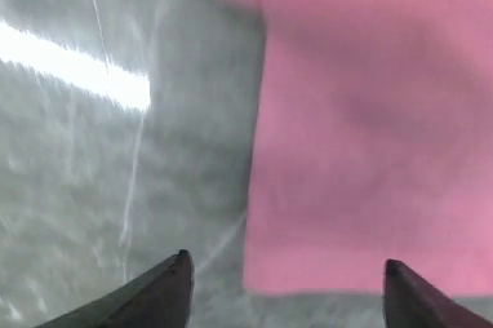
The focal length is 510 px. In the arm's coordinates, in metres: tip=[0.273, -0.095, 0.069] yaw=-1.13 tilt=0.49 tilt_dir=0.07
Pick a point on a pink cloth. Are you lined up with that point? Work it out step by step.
Pink cloth: pixel (491, 105)
Going straight down, the gripper lands at: (266, 193)
Offset right in the picture ≈ 0.088 m
Offset up in the picture ≈ 0.034 m
Picture right, in the arm's axes = (cos(yaw), sin(yaw)) = (cos(-1.13), sin(-1.13)) = (0.427, -0.904)
Picture up, in the arm's axes = (-sin(yaw), cos(yaw)) = (0.904, 0.427)
Move = offset right · picture right + offset up · picture up = 0.088 · (0.427, -0.904) + 0.034 · (0.904, 0.427) = (0.068, -0.065) m
New position = tip + move = (0.273, -0.095) + (0.068, -0.065) = (0.341, -0.160) m
Distance to move = √(0.068² + (-0.065)²) = 0.094 m
Lined up (within 0.02 m)? 0.094 ≥ 0.02, so no
